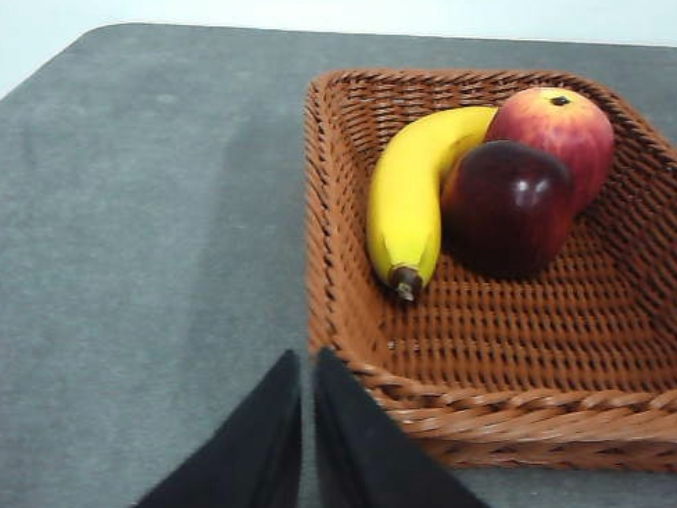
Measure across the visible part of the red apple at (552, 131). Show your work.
Physical size ≈ 6.7 cm
Edges: (511, 97), (607, 177)
Size in the image = √((607 − 511)² + (177 − 97)²) = 125 px
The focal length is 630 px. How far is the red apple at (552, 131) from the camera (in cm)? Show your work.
Depth = focal length × physical size / size in the image = 630 × 6.7 / 125 = 33.8 cm
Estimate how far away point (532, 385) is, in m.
0.266
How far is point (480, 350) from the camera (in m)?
0.278
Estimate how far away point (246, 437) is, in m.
0.088
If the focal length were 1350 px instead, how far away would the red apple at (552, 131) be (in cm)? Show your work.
Depth = focal length × physical size / size in the image = 1350 × 6.7 / 125 = 72.4 cm
